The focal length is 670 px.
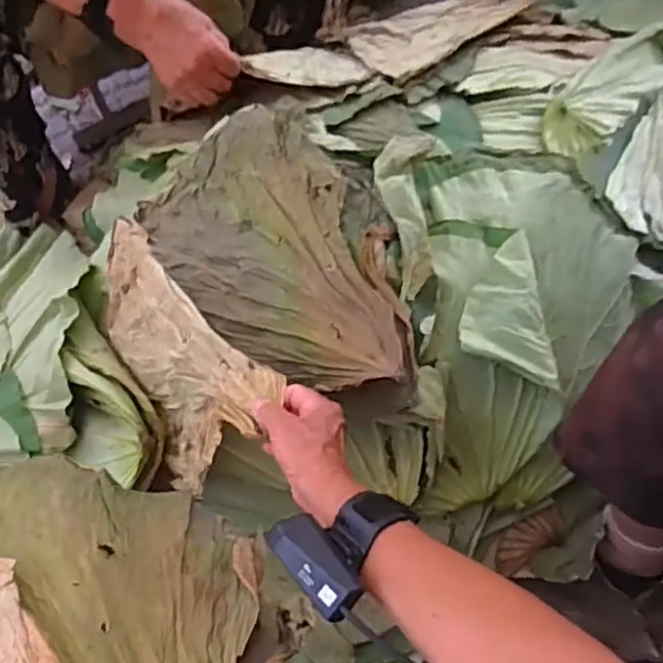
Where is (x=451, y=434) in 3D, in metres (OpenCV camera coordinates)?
(0.136, 0.121, 0.788)

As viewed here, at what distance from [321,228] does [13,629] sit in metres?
0.494

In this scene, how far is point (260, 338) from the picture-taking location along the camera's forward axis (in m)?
0.725

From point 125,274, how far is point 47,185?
448 millimetres

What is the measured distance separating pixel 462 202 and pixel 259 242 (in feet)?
0.776

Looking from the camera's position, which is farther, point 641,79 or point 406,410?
point 641,79

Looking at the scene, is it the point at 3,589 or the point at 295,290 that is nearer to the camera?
the point at 3,589

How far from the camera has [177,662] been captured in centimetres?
44.4

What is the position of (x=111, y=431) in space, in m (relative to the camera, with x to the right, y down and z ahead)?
(-0.270, 0.123, 0.795)

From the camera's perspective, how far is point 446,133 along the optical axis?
0.874m

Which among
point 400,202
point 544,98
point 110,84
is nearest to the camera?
point 400,202

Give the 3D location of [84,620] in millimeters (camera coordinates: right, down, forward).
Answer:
(-177, 208, 446)

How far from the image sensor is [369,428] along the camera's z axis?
0.770 meters

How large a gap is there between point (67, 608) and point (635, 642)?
2.314 feet

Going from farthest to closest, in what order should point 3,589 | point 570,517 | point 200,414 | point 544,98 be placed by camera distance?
point 544,98, point 570,517, point 200,414, point 3,589

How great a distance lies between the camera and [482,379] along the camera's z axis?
778 millimetres

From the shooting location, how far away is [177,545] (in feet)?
1.840

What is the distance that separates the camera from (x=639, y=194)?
2.962 ft

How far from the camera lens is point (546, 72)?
0.996 meters

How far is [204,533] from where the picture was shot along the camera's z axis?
59.9 cm

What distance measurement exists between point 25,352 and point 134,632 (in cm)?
46.7

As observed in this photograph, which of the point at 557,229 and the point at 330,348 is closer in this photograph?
the point at 330,348

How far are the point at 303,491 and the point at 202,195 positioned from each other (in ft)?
1.406
